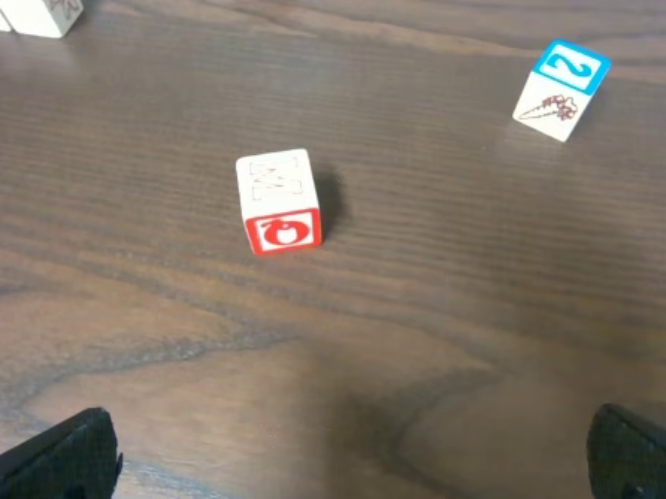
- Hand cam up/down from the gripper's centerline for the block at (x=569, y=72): up
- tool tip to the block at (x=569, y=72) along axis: 168mm
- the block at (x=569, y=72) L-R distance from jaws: 103mm right
